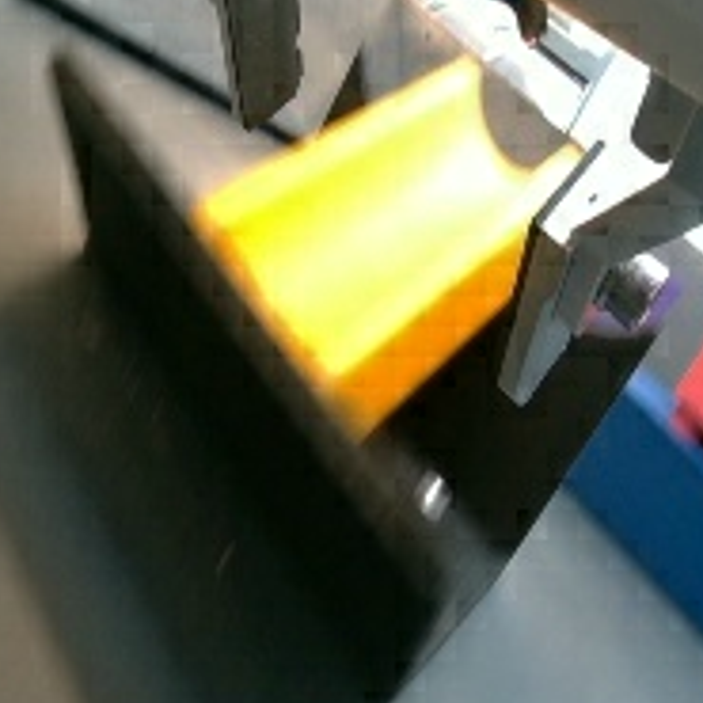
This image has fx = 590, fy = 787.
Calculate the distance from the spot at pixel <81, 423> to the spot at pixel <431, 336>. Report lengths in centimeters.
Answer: Just about 7.5 cm.
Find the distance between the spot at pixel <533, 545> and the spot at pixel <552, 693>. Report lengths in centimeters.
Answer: Looks like 6.7 cm.
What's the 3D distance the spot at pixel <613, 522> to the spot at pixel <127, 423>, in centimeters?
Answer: The distance is about 25.1 cm.
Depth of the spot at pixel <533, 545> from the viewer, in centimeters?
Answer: The depth is 22.4 cm.
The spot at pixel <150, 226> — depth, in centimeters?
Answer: The spot at pixel <150, 226> sits about 11.6 cm away.
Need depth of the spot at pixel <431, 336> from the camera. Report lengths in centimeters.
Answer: Close to 13.7 cm.
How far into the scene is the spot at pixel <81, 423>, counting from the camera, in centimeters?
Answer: The spot at pixel <81, 423> sits about 11.6 cm away.
